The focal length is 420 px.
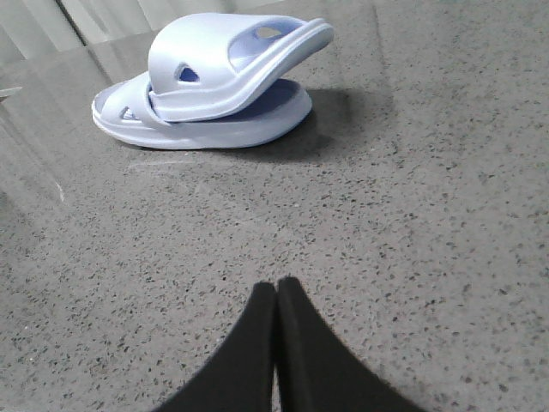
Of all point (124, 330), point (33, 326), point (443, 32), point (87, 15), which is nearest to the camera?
point (124, 330)

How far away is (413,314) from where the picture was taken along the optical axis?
179 mm

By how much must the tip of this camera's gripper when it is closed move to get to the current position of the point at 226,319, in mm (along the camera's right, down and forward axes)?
(-26, 30, 95)

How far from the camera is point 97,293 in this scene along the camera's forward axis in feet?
0.868

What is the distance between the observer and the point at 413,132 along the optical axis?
277mm

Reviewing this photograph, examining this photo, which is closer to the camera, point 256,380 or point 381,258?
point 256,380

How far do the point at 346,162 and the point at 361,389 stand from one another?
221 mm

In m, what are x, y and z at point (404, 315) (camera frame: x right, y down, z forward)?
(0.054, 0.050, 0.180)

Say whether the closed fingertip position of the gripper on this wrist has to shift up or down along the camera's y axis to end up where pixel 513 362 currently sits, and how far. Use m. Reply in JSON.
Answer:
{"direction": "down", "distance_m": 0.027}

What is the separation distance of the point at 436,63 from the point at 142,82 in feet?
0.804

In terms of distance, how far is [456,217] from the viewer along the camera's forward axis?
8.27 inches

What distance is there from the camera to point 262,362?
7.5 cm

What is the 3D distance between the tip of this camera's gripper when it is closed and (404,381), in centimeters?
7.4

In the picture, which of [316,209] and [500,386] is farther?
[316,209]

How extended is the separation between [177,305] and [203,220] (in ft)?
0.225

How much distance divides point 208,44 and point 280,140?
90 millimetres

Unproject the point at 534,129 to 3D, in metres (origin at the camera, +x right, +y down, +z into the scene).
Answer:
(0.145, -0.038, 0.239)

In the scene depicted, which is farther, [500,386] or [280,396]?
[500,386]

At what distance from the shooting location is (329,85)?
375 millimetres

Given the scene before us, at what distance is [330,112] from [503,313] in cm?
20.9

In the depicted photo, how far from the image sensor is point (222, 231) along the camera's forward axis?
26.8cm

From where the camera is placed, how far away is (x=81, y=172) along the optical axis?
1.370ft

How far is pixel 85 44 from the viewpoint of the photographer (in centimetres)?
96.0

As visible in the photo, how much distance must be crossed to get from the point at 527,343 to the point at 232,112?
206 millimetres

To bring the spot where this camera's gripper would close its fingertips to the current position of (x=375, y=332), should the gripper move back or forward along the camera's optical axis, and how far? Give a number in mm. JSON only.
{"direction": "forward", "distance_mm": 62}

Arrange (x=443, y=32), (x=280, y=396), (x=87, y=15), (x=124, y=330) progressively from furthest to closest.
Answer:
(x=87, y=15) → (x=443, y=32) → (x=124, y=330) → (x=280, y=396)

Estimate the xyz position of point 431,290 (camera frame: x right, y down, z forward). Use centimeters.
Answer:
(6.7, 4.1, 18.5)
